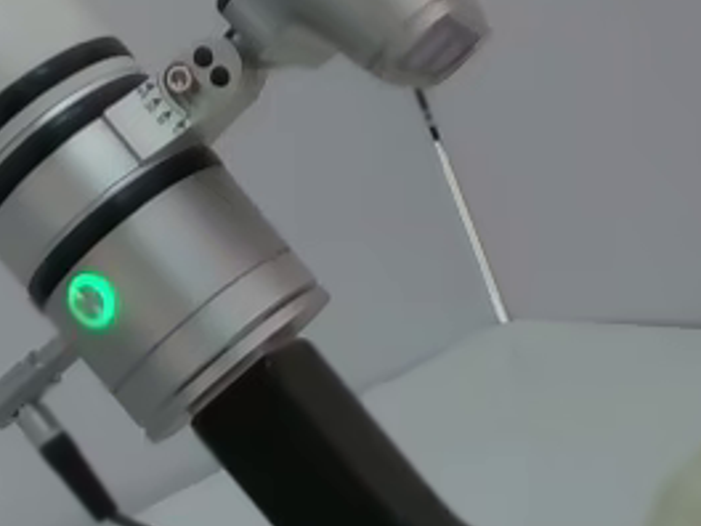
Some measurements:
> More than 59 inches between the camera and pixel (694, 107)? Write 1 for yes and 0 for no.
0
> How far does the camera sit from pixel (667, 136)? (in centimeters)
approx. 79.8 centimeters
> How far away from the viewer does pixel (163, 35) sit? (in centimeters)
approx. 92.4 centimeters
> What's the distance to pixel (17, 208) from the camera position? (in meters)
approx. 0.374 meters
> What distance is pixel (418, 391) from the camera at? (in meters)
approx. 0.931 meters
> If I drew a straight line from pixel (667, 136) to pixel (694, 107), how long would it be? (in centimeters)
approx. 2.9 centimeters
